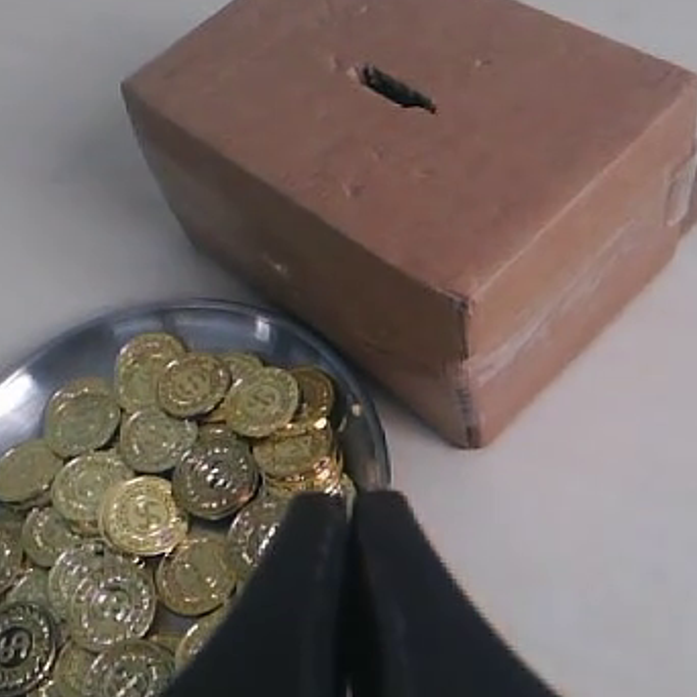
[INFO] tool tip to the coin at 13,655 along axis: 21.1 centimetres.
[INFO] tool tip to the box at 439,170 along axis: 24.9 centimetres.
[INFO] tool tip to the plate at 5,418 along axis: 30.6 centimetres.
[INFO] L/R offset from the fingertips to the box: Right by 3.7 centimetres.
